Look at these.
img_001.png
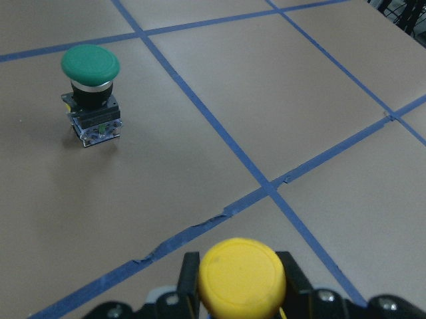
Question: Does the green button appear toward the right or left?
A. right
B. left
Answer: B

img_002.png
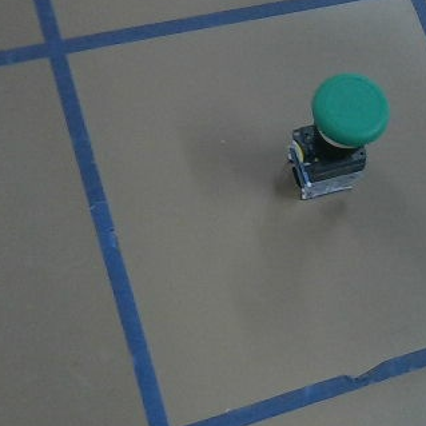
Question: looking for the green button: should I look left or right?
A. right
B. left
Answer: A

